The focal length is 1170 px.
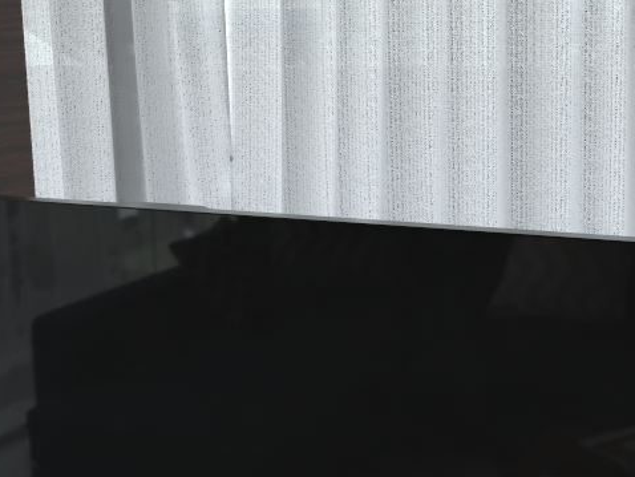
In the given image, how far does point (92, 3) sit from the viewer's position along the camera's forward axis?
272 centimetres

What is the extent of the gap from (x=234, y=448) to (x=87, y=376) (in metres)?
0.16

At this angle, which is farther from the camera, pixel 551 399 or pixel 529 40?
pixel 529 40

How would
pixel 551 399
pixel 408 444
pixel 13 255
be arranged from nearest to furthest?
1. pixel 551 399
2. pixel 408 444
3. pixel 13 255

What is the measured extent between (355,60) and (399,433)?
1560 mm

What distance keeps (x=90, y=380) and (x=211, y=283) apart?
172 millimetres

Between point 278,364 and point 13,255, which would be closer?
point 278,364

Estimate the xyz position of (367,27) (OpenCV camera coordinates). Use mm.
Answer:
(102, -434, 2404)

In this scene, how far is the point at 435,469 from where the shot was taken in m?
0.92

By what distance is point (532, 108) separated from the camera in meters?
2.21

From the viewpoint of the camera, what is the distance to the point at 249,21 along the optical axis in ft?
8.17

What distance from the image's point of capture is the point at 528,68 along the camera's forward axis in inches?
86.4

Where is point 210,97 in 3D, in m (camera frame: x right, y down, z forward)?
(-0.24, -0.31, 2.59)

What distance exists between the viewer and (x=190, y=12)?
2.56 meters

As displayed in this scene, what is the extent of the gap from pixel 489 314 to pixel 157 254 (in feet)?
1.00

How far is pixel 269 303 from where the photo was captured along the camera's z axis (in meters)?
0.97

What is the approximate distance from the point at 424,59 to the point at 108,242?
4.61ft

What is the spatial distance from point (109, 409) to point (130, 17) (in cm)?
174

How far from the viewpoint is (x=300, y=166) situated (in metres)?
2.47

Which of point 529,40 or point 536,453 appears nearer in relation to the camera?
point 536,453

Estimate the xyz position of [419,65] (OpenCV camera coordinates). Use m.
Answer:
(0.20, -0.34, 2.34)

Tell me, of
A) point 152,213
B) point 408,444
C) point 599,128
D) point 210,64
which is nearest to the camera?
point 408,444

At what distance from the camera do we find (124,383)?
1061 millimetres
